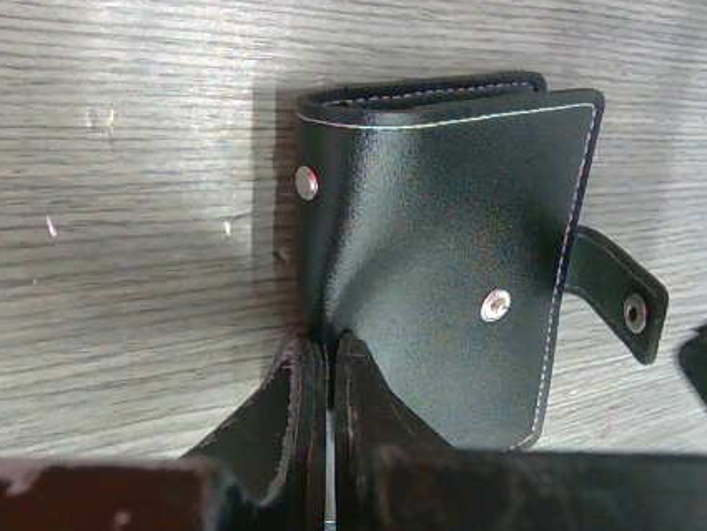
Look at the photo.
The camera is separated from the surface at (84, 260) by 124 mm.
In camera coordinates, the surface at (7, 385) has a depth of 125 mm.
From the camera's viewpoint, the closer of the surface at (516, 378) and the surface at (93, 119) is the surface at (93, 119).
